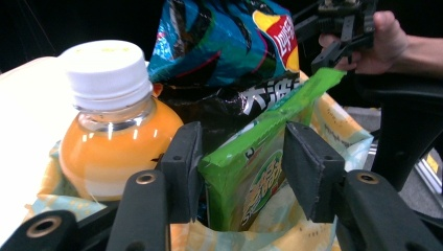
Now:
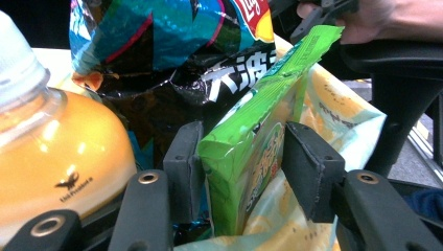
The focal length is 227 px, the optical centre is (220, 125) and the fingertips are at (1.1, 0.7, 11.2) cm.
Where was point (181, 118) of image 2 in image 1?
[216, 125]
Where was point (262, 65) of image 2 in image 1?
[287, 89]
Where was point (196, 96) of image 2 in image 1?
[234, 109]
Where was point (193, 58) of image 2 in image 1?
[238, 80]
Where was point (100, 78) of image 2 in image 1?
[161, 88]
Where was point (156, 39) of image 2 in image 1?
[218, 66]
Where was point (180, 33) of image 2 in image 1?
[235, 63]
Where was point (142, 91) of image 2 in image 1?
[193, 101]
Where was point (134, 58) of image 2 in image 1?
[195, 76]
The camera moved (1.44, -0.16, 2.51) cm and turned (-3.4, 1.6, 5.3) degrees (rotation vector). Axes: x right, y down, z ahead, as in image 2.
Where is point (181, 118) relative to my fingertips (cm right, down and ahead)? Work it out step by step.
In image 1: (216, 125)
Lens distortion: small
Corrected for the turn = (216, 125) rotated by (3.4, -1.6, -5.3) degrees = (209, 112)
Parallax in x = 209 − 181 = 28 px
Pixels from centre = 209 − 220 = -11 px
Depth = (focal length × move right − pixels from centre × move ahead) / parallax = (227 × 1.44 − (-11) × 2.51) / 28 = (326.88 − (-27.61)) / 28 = 354.49 / 28 = 12.7 cm
Right of the camera = (x − centre x) × depth / focal length = (181 − 220) × 12.7 / 227 = -2.2 cm
Down from the camera = (y − centre y) × depth / focal length = (118 − 125) × 12.7 / 227 = -0.4 cm
Offset = (right, down, depth) − fingertips = (-2.2, -0.4, 12.7) − (1.1, 0.7, 11.2) = (-3.3, -1.1, 1.5) cm
Would the fingertips close on that exact spot? no
